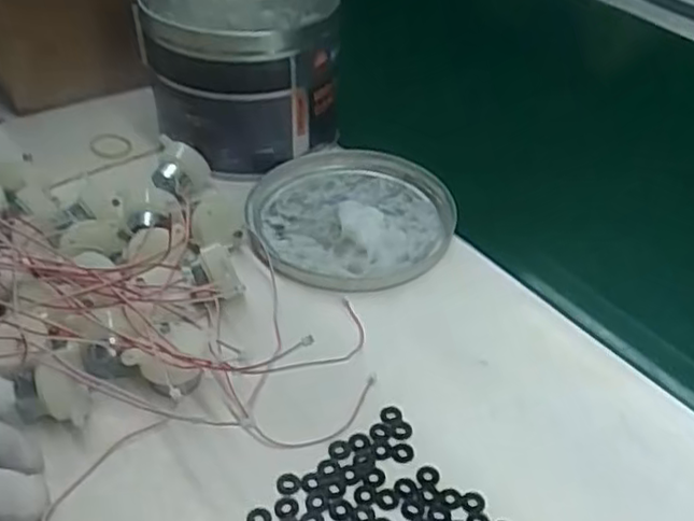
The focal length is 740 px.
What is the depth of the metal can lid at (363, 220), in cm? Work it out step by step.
Edge pixels: (245, 220), (456, 220)
True span ≈ 13.6 cm
Apparent span = 456 − 245 = 211 px
Depth = focal length × true span ÷ apparent span = 740 × 13.6 ÷ 211 = 47.7 cm
